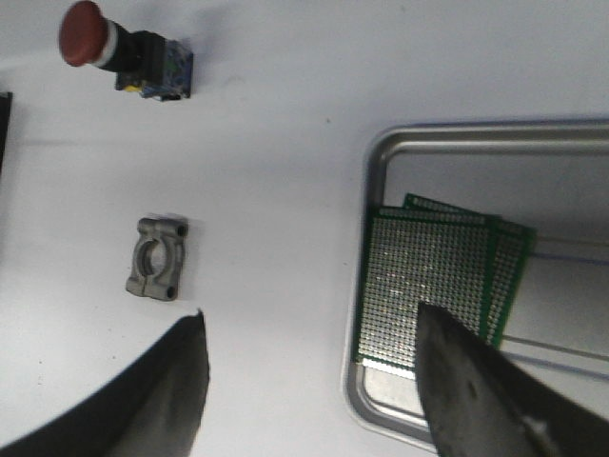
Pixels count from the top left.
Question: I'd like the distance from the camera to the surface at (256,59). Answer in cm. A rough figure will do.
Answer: About 30 centimetres.

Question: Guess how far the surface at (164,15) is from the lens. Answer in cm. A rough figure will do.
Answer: About 35 centimetres.

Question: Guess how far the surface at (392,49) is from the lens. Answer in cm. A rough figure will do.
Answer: About 25 centimetres.

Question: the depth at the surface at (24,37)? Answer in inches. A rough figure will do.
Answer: About 18 inches.

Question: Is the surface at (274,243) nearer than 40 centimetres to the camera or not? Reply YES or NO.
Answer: YES.

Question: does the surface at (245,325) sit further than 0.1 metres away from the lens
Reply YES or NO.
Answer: YES.

